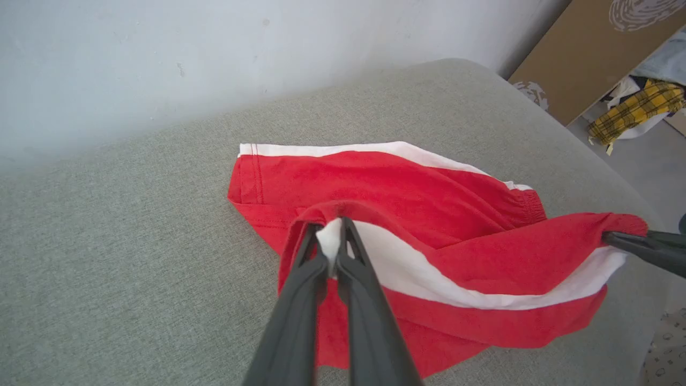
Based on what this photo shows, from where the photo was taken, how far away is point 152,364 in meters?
0.162

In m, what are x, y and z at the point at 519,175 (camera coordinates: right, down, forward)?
(0.238, -0.014, 0.348)

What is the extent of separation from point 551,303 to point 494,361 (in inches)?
2.59

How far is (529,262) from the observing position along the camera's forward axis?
0.682 ft

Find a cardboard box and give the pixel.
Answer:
(579, 54)

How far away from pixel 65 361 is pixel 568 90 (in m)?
1.199

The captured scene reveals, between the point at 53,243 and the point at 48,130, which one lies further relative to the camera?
the point at 48,130

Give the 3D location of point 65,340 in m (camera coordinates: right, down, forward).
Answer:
(-0.178, 0.100, 0.160)

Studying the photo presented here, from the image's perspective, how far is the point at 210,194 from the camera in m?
0.244

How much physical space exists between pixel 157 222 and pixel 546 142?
0.537 m

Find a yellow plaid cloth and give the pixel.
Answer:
(638, 109)

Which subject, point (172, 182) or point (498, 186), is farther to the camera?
point (498, 186)

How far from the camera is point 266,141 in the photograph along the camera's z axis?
30.1 cm

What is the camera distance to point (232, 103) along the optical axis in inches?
16.93

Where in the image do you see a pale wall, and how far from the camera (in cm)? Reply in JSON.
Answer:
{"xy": [161, 54], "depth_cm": 31.8}

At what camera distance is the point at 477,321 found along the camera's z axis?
0.614 feet

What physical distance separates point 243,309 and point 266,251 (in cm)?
4.7

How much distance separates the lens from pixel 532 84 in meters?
0.903

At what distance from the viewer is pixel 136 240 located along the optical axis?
20.7 cm

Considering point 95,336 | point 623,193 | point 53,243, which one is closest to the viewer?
point 95,336
